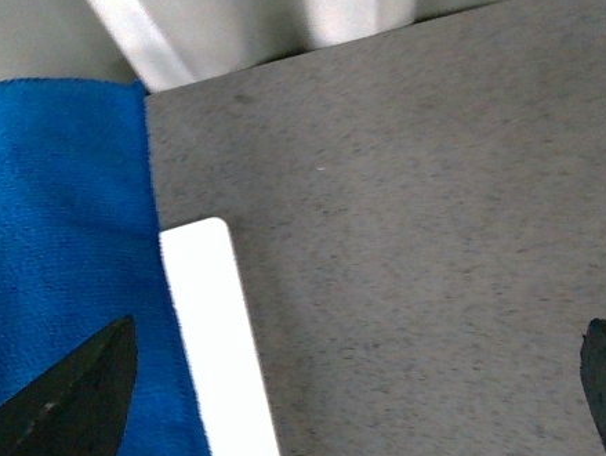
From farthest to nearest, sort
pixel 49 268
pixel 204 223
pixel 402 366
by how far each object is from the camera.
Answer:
1. pixel 204 223
2. pixel 402 366
3. pixel 49 268

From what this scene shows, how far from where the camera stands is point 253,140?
0.42 metres

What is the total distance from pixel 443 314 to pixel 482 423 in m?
0.07

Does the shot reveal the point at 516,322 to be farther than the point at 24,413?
Yes

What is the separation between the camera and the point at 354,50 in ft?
1.45

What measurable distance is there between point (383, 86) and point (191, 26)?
5.91 inches

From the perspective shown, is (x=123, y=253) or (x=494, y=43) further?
(x=494, y=43)

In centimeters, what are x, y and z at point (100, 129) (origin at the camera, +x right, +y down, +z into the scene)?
(-10.3, -5.0, 27.8)

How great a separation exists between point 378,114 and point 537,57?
0.13 meters

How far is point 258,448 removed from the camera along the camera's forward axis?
1.118 ft

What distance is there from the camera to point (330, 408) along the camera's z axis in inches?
13.66

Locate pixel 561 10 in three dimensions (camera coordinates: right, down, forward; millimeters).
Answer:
(204, -172, 431)

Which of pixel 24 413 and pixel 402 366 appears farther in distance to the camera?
pixel 402 366

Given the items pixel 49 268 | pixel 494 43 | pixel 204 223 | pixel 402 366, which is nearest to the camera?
pixel 49 268

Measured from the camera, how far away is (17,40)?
394 mm

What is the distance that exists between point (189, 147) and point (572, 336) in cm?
30.1

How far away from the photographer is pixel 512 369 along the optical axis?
1.118 feet

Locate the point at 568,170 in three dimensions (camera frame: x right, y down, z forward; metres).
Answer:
(0.185, -0.040, 0.382)

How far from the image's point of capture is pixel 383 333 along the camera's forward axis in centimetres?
35.9

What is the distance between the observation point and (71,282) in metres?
0.23

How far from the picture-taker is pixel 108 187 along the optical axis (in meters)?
0.27

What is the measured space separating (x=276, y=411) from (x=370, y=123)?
21.6 cm

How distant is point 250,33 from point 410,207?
0.629 feet
